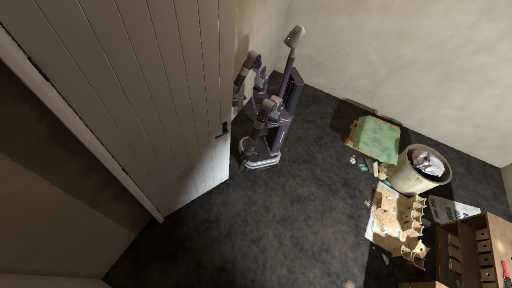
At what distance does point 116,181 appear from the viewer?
1.425 m

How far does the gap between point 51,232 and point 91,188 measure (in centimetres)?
27.7

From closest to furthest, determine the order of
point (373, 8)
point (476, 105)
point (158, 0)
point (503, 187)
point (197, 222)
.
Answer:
point (158, 0), point (197, 222), point (373, 8), point (476, 105), point (503, 187)

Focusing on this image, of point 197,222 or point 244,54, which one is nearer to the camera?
point 197,222

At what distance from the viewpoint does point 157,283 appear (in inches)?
72.72

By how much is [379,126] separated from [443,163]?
32.20 inches

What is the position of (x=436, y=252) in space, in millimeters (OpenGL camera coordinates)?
(1980, -1190, -2305)

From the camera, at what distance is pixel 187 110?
1251 mm

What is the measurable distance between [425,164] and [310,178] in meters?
1.312

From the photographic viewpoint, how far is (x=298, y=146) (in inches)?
113.73

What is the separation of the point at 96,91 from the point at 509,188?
15.338 feet

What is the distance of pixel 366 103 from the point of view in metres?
3.414

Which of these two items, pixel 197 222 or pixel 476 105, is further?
pixel 476 105

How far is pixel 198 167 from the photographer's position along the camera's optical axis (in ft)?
6.034

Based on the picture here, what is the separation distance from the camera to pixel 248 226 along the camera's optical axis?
7.264 ft

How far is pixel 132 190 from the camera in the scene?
1.429 m

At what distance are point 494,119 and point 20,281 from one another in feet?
15.431

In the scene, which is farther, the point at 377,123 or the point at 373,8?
the point at 377,123

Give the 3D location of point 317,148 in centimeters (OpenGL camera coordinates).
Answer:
(85.2, -6.2, -291.1)

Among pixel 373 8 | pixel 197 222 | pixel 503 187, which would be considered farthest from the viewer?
pixel 503 187

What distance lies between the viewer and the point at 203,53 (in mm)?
1035

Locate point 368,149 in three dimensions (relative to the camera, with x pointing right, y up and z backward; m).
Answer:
(1.385, -0.068, -2.587)

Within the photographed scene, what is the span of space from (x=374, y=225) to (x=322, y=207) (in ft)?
1.988
